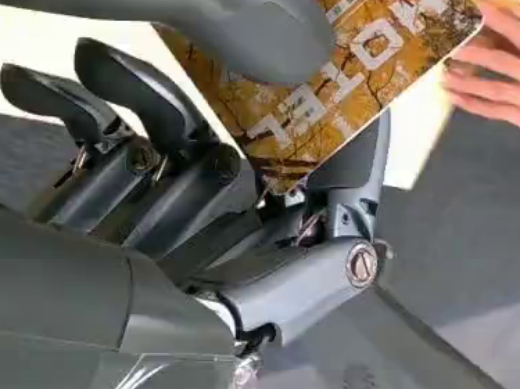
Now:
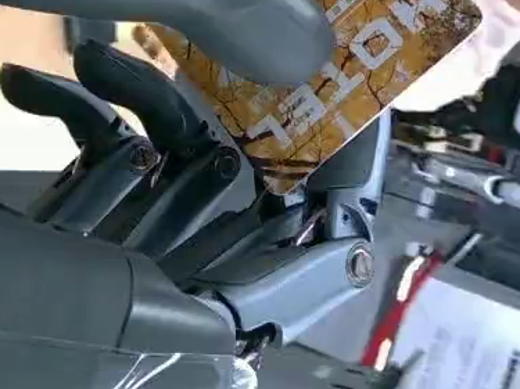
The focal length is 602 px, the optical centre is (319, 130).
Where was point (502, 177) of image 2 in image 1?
out of view
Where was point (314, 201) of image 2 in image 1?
moved
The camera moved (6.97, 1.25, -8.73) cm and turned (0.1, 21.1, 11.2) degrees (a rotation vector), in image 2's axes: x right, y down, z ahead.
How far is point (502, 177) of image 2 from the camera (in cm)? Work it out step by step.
Same point in image 1: out of view, so can't triangulate
Depth ≈ 212.3 cm
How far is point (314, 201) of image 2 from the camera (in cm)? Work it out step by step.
Same point in image 1: it moved, so can't triangulate
Depth ≈ 13.4 cm
